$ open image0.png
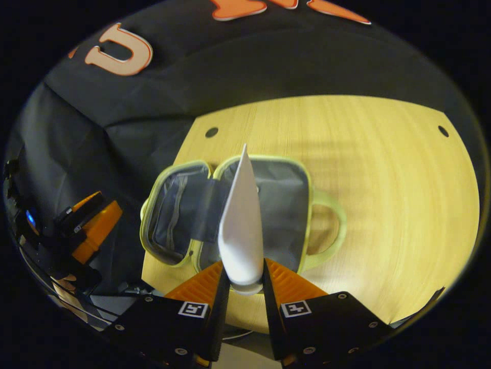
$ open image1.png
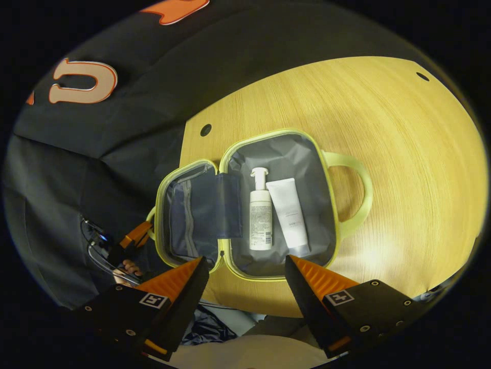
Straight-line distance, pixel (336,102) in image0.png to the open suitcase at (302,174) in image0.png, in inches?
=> 13.5 inches
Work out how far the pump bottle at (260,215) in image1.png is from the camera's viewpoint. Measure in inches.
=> 12.2 inches
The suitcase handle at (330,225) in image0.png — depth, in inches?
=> 11.3 inches
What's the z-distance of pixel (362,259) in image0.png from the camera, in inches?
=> 8.8 inches
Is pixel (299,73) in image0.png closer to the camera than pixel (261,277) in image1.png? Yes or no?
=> No
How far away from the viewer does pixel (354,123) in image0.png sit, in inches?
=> 14.0 inches
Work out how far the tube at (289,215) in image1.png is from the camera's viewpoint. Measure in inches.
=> 11.3 inches
